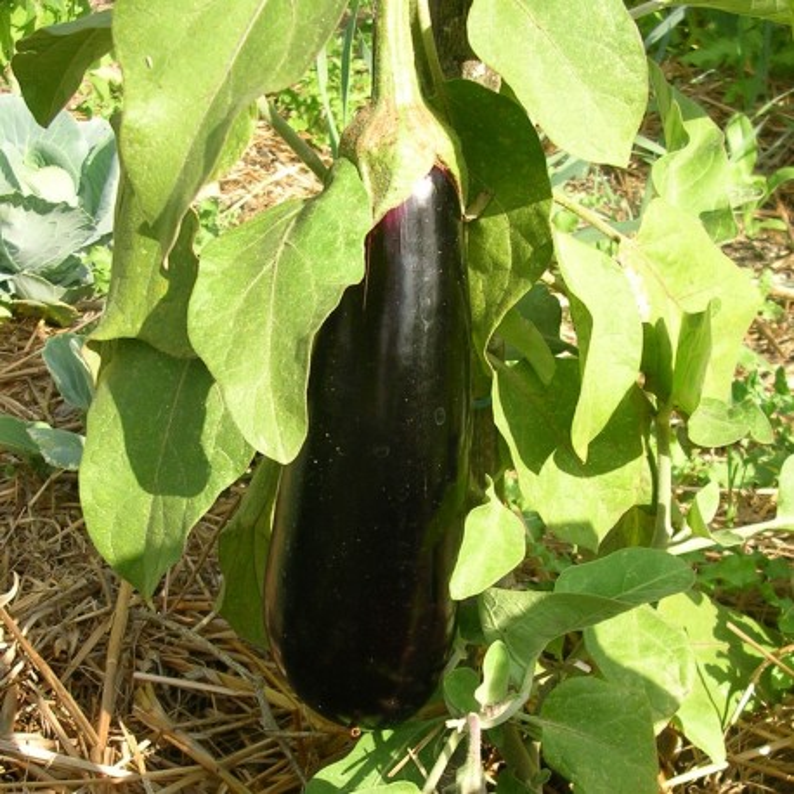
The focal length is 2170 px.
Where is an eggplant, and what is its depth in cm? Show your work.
Pixel: (378, 479)
Edge pixels: (342, 723), (436, 167)
Apparent size = √((436 − 342)² + (723 − 167)²) = 564 px
True size ≈ 21.9 cm
Depth = focal length × true size ÷ apparent size = 2170 × 21.9 ÷ 564 = 84.3 cm
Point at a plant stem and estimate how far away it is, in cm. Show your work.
Pixel: (663, 479)
Edge pixels: (663, 546), (664, 406)
Apparent size = √((664 − 663)² + (546 − 406)²) = 140 px
True size ≈ 6.0 cm
Depth = focal length × true size ÷ apparent size = 2170 × 6.0 ÷ 140 = 93.0 cm
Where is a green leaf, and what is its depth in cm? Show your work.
Pixel: (278, 305)
Edge pixels: (240, 427), (344, 160)
Apparent size = √((344 − 240)² + (427 − 160)²) = 287 px
True size ≈ 9.6 cm
Depth = focal length × true size ÷ apparent size = 2170 × 9.6 ÷ 287 = 72.6 cm
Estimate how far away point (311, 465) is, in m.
0.840
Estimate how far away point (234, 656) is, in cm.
115.4
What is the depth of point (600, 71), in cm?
74.6
